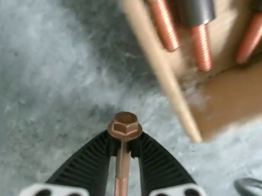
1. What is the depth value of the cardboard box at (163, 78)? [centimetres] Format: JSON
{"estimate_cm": 6.7}
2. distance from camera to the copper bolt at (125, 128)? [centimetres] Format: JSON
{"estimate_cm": 10.2}
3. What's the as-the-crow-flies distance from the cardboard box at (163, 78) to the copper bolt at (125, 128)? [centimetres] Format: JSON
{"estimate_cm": 4.6}
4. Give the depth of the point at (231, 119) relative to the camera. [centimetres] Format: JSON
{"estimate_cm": 7.8}
